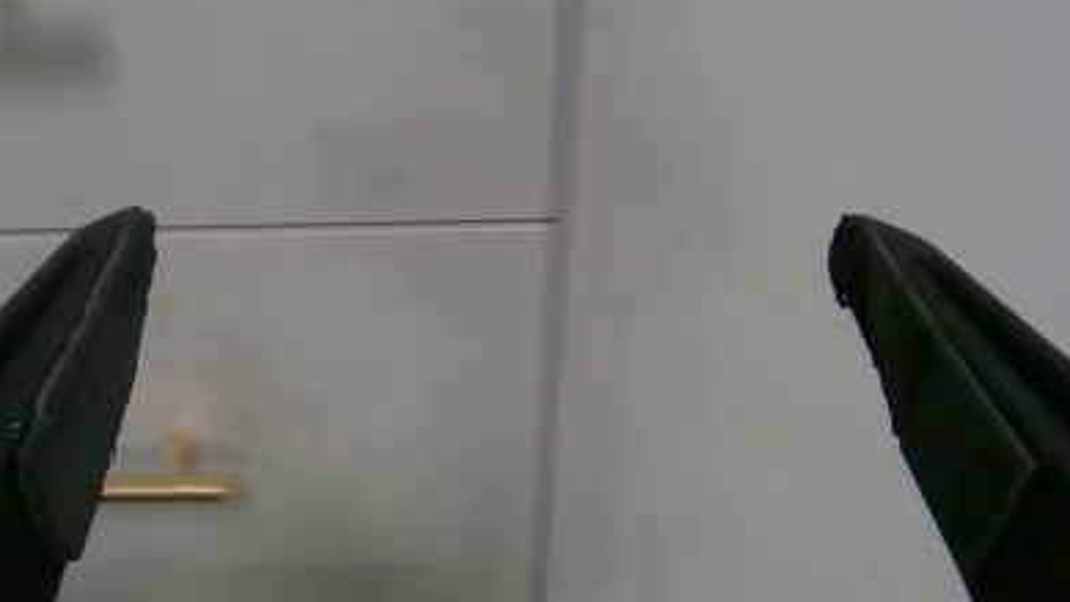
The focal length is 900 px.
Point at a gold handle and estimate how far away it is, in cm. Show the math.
Position in the image: (177, 485)
Edges: (171, 432), (171, 501)
Size in the image = 501 - 432 = 69 px
Real size ≈ 3.2 cm
Depth = focal length × real size / size in the image = 900 × 3.2 / 69 = 41.7 cm
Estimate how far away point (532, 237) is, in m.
0.326
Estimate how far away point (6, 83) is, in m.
0.278
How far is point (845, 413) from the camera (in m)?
0.403
